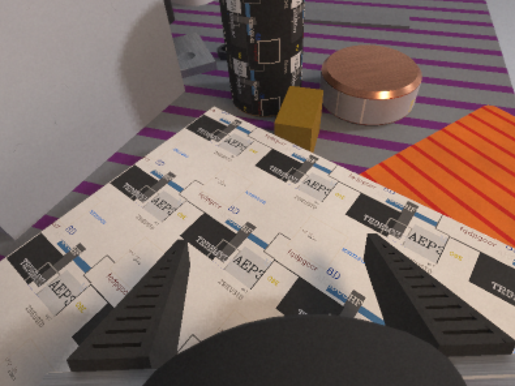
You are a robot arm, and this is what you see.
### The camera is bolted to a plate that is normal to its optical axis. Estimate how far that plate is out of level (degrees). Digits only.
39

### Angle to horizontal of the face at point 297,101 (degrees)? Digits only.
0

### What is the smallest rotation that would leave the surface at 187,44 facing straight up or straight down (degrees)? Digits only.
0

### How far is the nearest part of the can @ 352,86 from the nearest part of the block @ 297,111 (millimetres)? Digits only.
19

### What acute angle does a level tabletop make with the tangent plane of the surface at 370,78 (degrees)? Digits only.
0

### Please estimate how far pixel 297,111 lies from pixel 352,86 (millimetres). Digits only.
60

